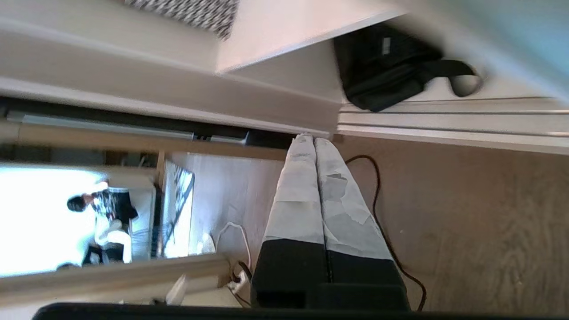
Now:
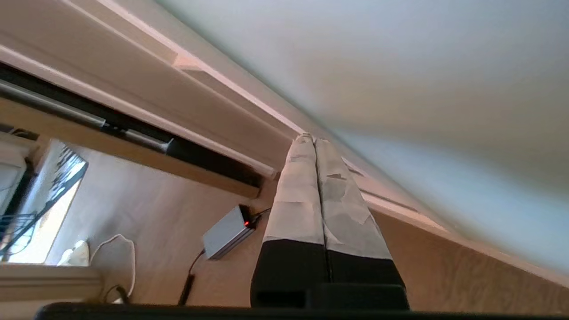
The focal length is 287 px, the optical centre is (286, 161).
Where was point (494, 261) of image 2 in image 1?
[556, 160]
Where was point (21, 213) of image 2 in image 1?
[163, 224]
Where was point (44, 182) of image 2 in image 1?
[170, 197]
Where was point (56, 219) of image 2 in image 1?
[185, 223]
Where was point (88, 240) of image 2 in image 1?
[210, 233]
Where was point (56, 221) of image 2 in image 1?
[186, 224]
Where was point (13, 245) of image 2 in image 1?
[165, 247]
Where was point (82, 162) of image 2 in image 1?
[189, 173]
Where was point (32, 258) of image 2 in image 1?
[179, 254]
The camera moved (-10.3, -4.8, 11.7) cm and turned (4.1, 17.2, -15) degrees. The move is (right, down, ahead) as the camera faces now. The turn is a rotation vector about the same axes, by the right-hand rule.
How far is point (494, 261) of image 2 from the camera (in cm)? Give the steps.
Same point in image 1: (556, 160)
Lens distortion: small
With the camera's turn undone = (556, 160) rotated by (-4.1, -17.2, 15) degrees = (419, 226)
Disparity in x = 419 - 494 = -75 px
Pixels from centre = 419 - 286 = 133 px
Depth = (focal length * move right - pixels from centre * move ahead) / disparity = (287 * (-10.3) - 133 * 11.7) / (-75) = (-2956.1 - 1556.1) / (-75) = -4512.2 / (-75) = 60.2 cm
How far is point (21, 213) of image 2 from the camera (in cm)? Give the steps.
Same point in image 1: (163, 224)
Lens distortion: small
With the camera's turn undone = (163, 224) rotated by (-4.1, -17.2, 15) degrees = (20, 207)
Disparity in y = 207 - 213 = -6 px, too small to triangulate
Depth: about 283.3 cm
